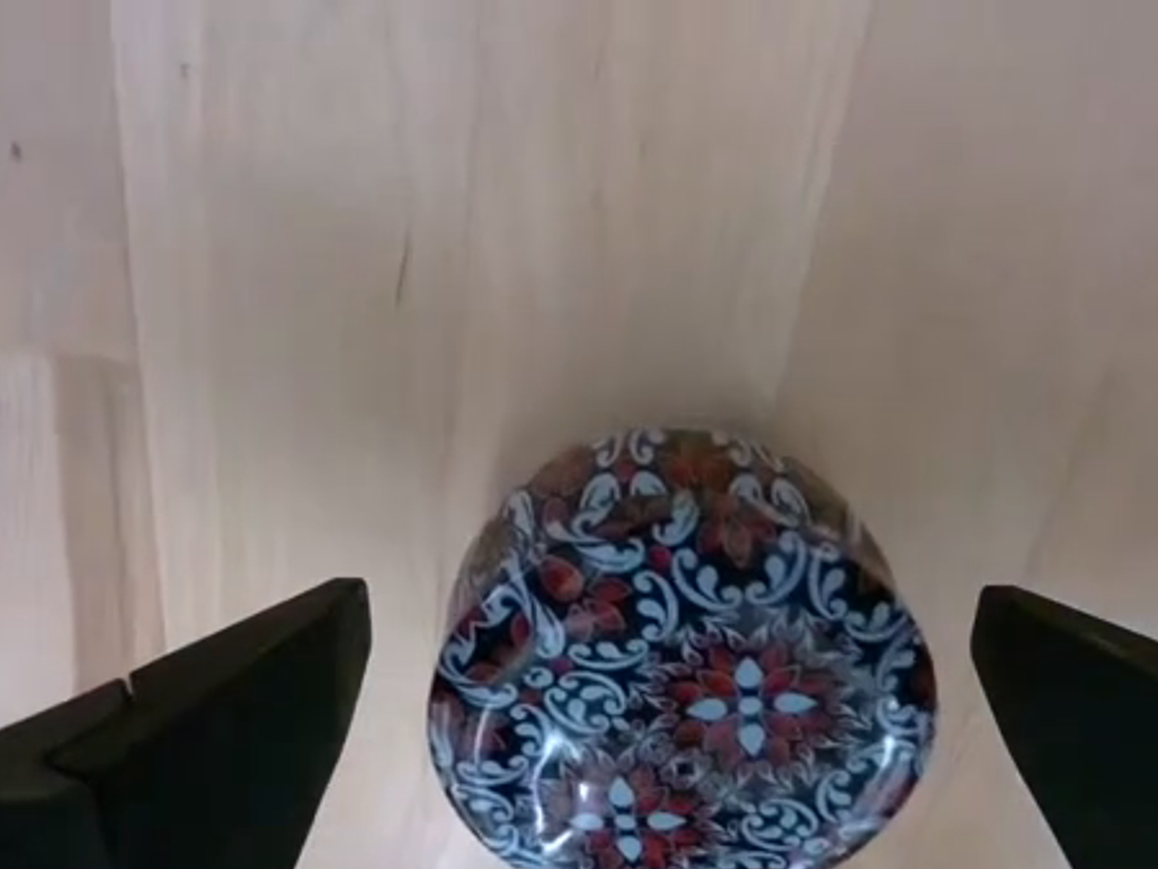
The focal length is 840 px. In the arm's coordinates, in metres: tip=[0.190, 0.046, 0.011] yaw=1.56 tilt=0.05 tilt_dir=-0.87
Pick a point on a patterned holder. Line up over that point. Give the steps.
Patterned holder: pixel (682, 697)
Spot straight below the gripper: (667, 618)
Error right in the image ≈ 0.001 m
Error up in the image ≈ -0.002 m
Image right, in the arm's axes = (cos(yaw), sin(yaw)) = (cos(1.56), sin(1.56)) = (0.011, 1.000)
Image up, in the arm's axes = (-sin(yaw), cos(yaw)) = (-1.000, 0.011)
Move = error right · image right + error up · image up = 0.001 · (0.011, 1.000) + (-0.002) · (-1.000, 0.011) = (0.002, 0.001) m
Target = tip + move = (0.190, 0.046) + (0.002, 0.001) = (0.192, 0.047) m
Distance to move = √(0.002² + 0.001²) = 0.002 m
Already lined up (within 0.02 m)? 0.002 < 0.02, so yes
